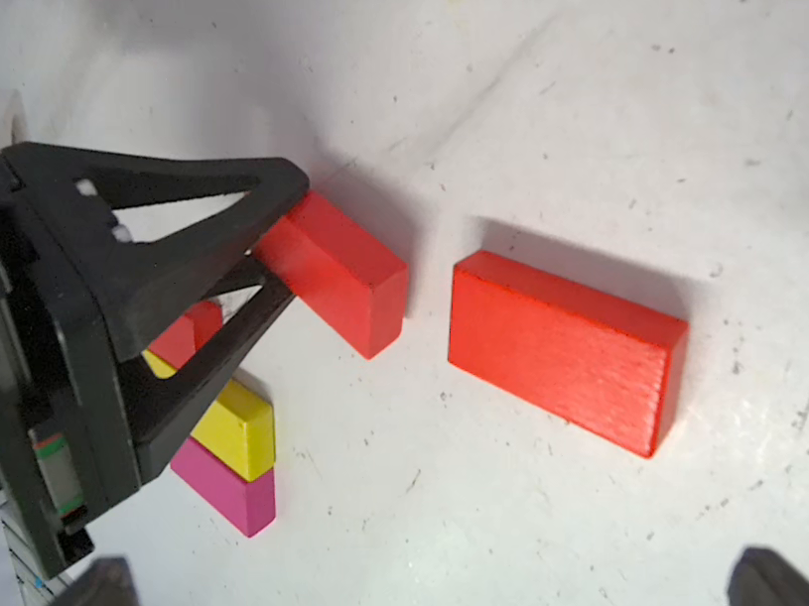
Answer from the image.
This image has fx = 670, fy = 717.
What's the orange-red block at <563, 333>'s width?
I'd put it at 3.1 cm.
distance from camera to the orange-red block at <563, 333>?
Estimated at 16.0 cm.
